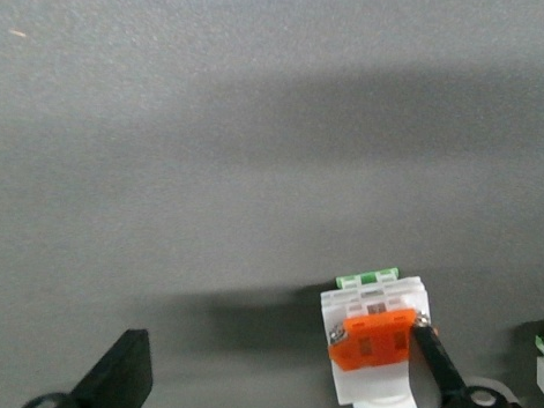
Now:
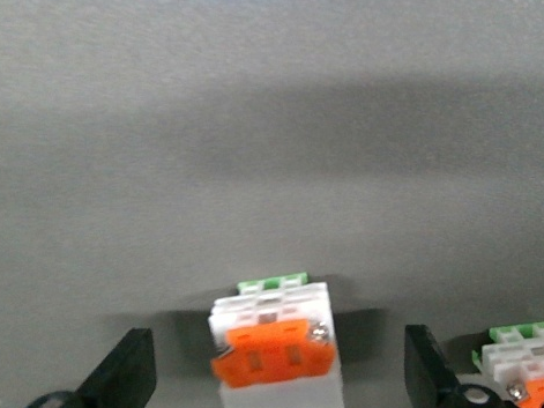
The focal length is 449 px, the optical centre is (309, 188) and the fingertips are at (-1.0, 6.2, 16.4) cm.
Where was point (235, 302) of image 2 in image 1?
[338, 295]
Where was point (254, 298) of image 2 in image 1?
[357, 291]
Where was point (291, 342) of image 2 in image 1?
[398, 329]
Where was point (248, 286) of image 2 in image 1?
[347, 280]
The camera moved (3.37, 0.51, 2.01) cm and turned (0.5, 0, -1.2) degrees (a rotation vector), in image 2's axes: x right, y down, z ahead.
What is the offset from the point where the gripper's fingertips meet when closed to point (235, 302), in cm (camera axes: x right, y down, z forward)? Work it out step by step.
Match in image 1: (338, 295)
Lens distortion: small
Without the rotation = (338, 295) rotated by (-0.5, 0, 1.2) degrees = (336, 300)
Parallax in x = 336 - 235 = 101 px
Pixels from centre = 336 - 309 = 27 px
Depth = (focal length × move right - pixels from centre × move ahead) / parallax = (449 × 3.37 - 27 × 2.01) / 101 = (1513.13 - 54.27) / 101 = 1458.86 / 101 = 14.4 cm
Right of the camera = (x - centre x) × depth / focal length = (235 - 309) × 14.4 / 449 = -2.4 cm
Down from the camera = (y - centre y) × depth / focal length = (302 - 188) × 14.4 / 449 = 3.7 cm
From the fingertips = (right, down, depth) - fingertips = (-2.4, 3.7, 14.4) - (-1.0, 6.2, 16.4) = (-1.4, -2.5, -2.0) cm
Between the fingers? no
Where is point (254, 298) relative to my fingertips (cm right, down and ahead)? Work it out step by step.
Match in image 1: (357, 291)
Lens distortion: small
Without the rotation = (357, 291) rotated by (-0.5, 0, 1.2) degrees = (355, 296)
Parallax in x = 355 - 254 = 101 px
Pixels from centre = 355 - 309 = 46 px
Depth = (focal length × move right - pixels from centre × move ahead) / parallax = (449 × 3.37 - 46 × 2.01) / 101 = (1513.13 - 92.46) / 101 = 1420.67 / 101 = 14.1 cm
Right of the camera = (x - centre x) × depth / focal length = (254 - 309) × 14.1 / 449 = -1.7 cm
Down from the camera = (y - centre y) × depth / focal length = (298 - 188) × 14.1 / 449 = 3.5 cm
From the fingertips = (right, down, depth) - fingertips = (-1.7, 3.5, 14.1) - (-1.0, 6.2, 16.4) = (-0.7, -2.7, -2.3) cm
Between the fingers? no
